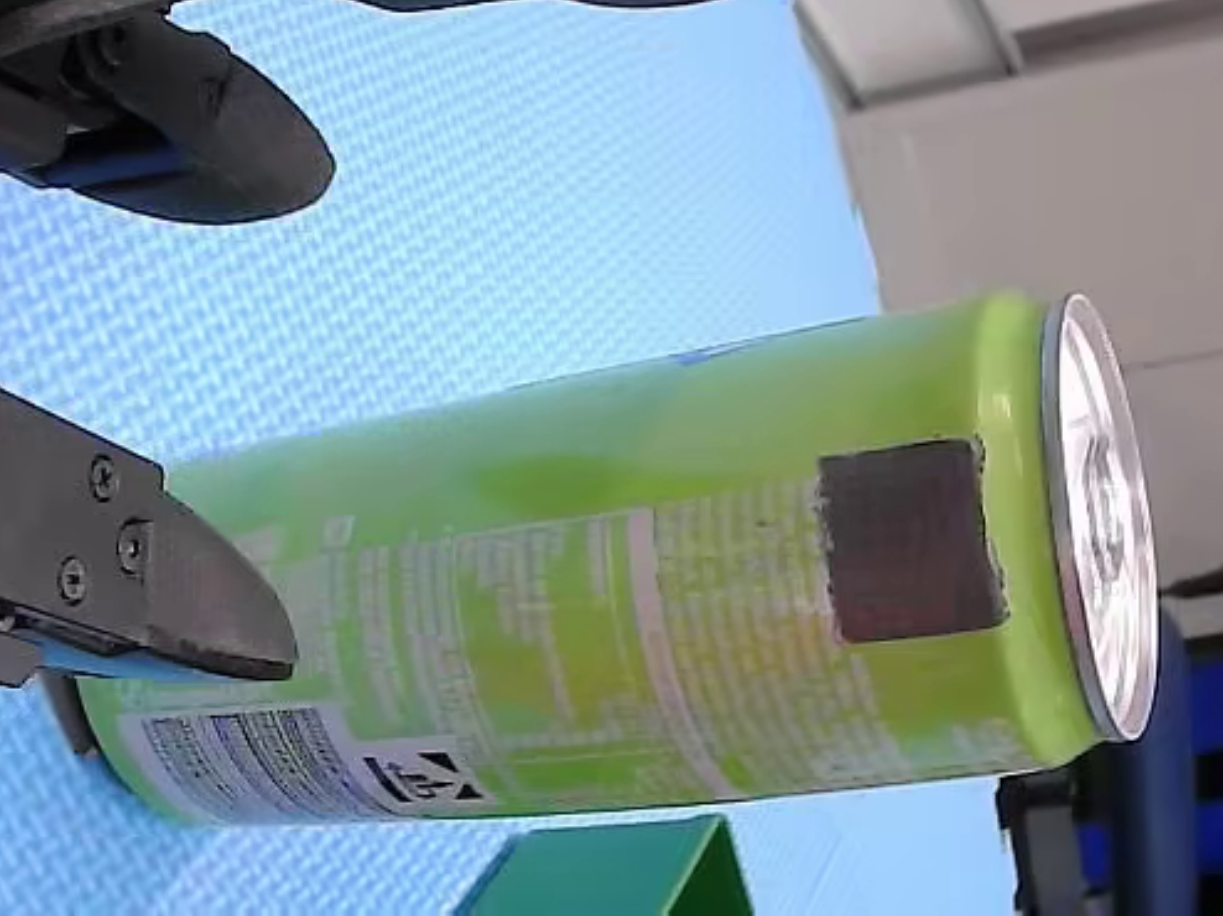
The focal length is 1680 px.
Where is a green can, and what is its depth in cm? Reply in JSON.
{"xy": [654, 583], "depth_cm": 17.8}
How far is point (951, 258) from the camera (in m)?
2.42
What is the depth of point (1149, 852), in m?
1.93
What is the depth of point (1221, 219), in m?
2.23
